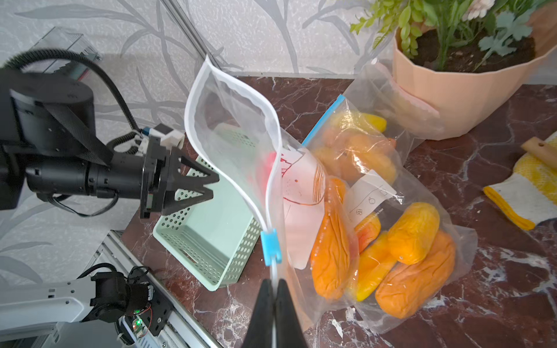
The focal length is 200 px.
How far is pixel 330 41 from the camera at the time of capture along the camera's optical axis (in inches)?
21.45

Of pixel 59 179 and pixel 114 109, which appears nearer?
pixel 59 179

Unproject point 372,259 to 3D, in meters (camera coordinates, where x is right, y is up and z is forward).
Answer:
(0.168, -0.131, 0.327)

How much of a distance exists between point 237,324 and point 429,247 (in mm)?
390

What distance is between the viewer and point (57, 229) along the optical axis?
1.952ft

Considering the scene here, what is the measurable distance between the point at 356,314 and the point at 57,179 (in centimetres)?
47.0

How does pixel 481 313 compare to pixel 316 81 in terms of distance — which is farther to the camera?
pixel 316 81

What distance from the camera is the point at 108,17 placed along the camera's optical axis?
22.21 inches

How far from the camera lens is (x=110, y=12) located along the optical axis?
1.852ft

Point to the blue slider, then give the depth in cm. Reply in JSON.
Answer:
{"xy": [271, 247], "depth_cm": 9.4}

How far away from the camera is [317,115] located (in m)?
0.560

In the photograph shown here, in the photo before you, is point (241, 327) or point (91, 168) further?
point (241, 327)

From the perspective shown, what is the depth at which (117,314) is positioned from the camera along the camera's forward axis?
434 millimetres

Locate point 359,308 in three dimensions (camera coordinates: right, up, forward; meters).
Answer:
(0.151, -0.218, 0.340)

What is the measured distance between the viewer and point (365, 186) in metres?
0.328

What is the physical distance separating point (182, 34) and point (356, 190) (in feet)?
2.654

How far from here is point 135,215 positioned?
0.690 m

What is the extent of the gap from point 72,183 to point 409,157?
0.561 m
